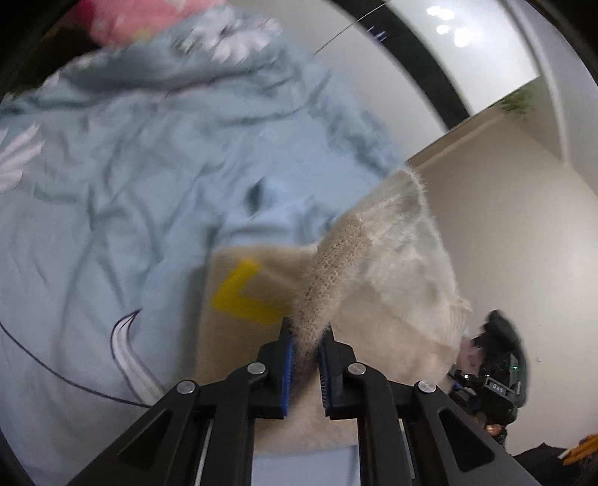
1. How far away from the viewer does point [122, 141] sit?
179 mm.
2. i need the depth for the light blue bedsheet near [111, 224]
152 mm.
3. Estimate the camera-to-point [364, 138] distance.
663 mm.
